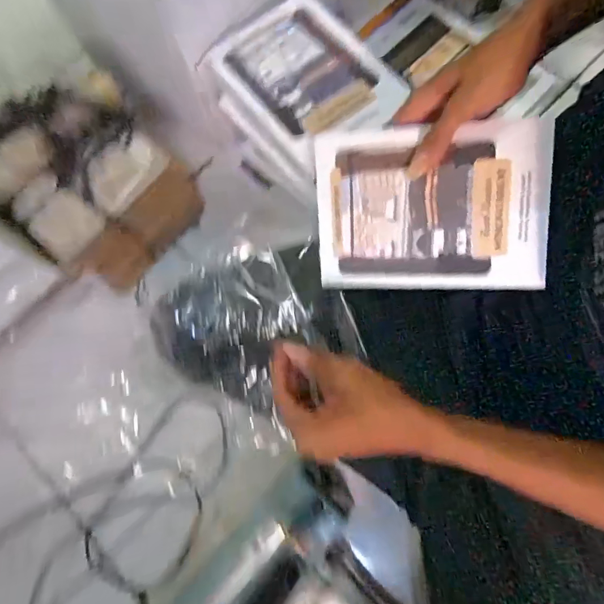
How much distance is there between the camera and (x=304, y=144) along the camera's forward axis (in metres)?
0.41

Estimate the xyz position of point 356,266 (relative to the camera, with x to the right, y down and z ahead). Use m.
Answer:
(0.053, -0.036, 0.395)

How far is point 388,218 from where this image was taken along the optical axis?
37.0cm

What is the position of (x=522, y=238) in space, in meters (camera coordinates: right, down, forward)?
(0.191, -0.057, 0.349)

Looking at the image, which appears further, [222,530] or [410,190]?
[222,530]

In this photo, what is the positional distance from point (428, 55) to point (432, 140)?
38.4cm

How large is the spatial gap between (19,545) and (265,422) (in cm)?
32.8

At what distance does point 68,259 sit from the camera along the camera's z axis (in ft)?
1.50

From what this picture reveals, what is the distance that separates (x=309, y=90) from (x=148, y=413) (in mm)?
418

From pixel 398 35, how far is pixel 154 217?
498 mm

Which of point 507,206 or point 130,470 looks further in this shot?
point 130,470

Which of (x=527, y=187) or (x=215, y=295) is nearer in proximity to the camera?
(x=527, y=187)

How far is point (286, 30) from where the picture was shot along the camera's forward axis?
17.87 inches

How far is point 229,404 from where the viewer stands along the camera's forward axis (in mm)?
498

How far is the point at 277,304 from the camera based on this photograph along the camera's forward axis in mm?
404

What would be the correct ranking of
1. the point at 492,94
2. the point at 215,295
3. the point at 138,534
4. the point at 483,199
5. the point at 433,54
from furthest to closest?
the point at 433,54
the point at 138,534
the point at 215,295
the point at 483,199
the point at 492,94

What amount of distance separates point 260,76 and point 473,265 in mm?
298

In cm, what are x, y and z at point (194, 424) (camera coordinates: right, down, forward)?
(-12.7, 14.3, 50.5)

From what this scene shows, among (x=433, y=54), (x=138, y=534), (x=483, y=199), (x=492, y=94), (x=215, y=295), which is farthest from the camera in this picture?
(x=433, y=54)

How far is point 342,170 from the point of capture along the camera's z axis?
0.38 m

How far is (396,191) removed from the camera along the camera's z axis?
1.198 ft

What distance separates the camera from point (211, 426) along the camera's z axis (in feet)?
1.64

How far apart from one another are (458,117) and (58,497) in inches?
23.62
